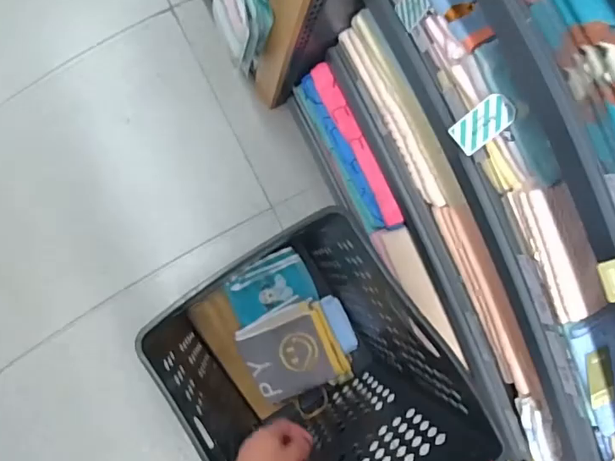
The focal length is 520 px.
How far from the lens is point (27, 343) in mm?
1260

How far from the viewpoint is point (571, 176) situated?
44.1 cm

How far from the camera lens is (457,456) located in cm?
73.3

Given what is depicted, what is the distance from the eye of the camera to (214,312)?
118.9 centimetres
